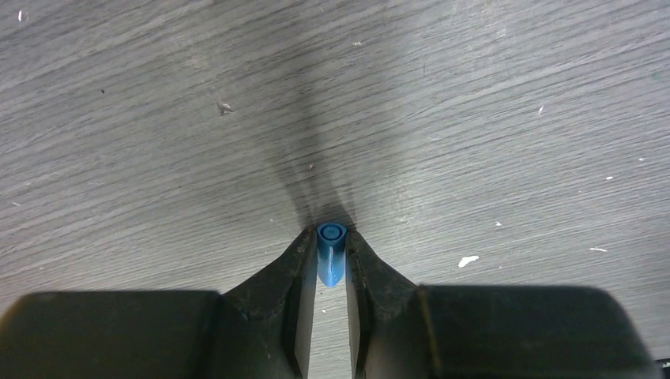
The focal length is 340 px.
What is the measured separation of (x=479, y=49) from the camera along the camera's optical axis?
3.87 inches

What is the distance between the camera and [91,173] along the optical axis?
12.2 cm

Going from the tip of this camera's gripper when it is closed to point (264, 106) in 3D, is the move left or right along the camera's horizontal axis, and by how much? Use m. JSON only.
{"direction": "left", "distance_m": 0.020}

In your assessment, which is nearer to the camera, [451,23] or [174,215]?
[451,23]

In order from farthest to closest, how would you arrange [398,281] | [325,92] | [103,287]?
[103,287] → [325,92] → [398,281]

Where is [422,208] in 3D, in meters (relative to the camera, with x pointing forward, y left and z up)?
(0.142, -0.036, -0.007)

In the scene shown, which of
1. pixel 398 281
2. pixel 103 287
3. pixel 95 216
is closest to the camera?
pixel 398 281

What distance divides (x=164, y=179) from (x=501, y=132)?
4.80 inches

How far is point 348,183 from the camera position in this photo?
5.15 inches

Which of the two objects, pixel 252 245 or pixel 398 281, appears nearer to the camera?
pixel 398 281

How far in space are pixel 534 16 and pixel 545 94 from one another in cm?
2.7

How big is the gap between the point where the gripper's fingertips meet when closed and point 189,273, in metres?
0.074

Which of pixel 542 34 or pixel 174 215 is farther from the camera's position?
pixel 174 215

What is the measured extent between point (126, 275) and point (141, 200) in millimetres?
55

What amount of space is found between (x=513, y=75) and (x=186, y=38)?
9.6 centimetres

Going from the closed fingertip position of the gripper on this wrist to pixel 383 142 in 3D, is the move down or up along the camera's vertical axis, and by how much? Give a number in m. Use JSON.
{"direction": "up", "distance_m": 0.035}

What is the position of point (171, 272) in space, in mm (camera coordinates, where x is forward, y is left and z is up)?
(164, 79, -39)

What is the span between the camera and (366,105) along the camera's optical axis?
0.109 meters

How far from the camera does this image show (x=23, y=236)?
5.62 inches

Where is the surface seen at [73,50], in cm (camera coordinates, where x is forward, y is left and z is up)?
(9.3, 7.2, 3.9)

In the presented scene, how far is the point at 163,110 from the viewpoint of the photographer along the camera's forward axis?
10.7cm

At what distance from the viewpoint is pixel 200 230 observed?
145 millimetres

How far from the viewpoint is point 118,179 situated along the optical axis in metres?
0.125

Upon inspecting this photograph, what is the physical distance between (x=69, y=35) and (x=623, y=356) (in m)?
0.128

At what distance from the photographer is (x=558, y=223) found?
0.500ft

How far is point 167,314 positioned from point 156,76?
3.48 inches

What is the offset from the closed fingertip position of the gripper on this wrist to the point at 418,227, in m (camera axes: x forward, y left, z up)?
(0.000, -0.039, 0.002)
